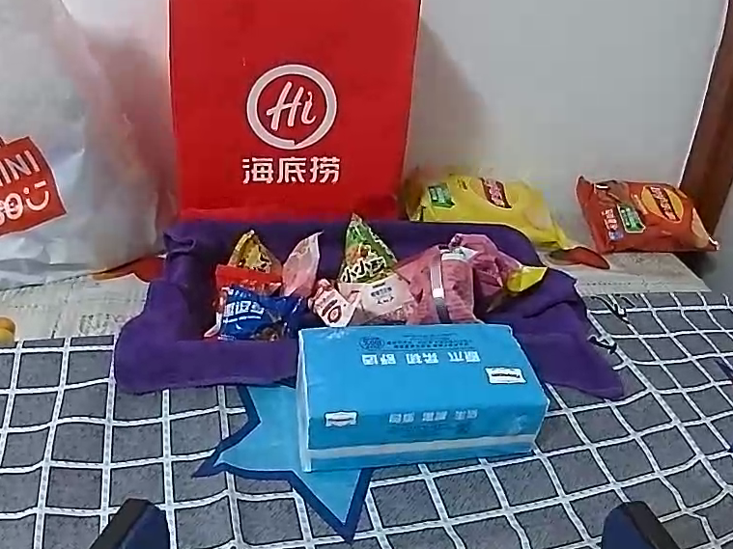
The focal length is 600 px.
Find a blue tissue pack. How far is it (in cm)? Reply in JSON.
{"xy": [425, 391], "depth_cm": 36.5}
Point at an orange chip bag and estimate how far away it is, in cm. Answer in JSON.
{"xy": [624, 212], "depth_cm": 69.2}
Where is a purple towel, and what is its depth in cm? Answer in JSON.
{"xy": [162, 351], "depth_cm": 40.6}
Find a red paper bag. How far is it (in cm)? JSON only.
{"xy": [291, 77], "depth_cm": 49.9}
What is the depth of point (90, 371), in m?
0.417
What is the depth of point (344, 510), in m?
0.356
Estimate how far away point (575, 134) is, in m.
0.704
